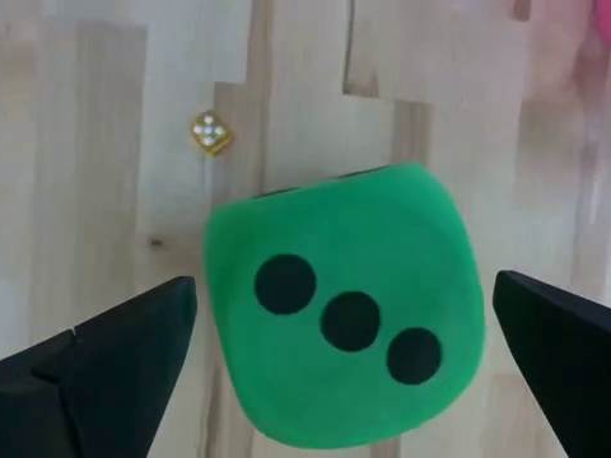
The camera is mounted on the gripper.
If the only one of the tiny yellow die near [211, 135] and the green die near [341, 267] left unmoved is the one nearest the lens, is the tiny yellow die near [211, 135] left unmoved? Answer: no
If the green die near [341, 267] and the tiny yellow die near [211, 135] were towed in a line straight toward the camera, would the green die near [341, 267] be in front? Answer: yes
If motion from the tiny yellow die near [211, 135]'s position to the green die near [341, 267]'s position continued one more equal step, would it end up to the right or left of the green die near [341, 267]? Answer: right
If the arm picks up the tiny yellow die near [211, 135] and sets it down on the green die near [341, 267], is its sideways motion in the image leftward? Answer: no
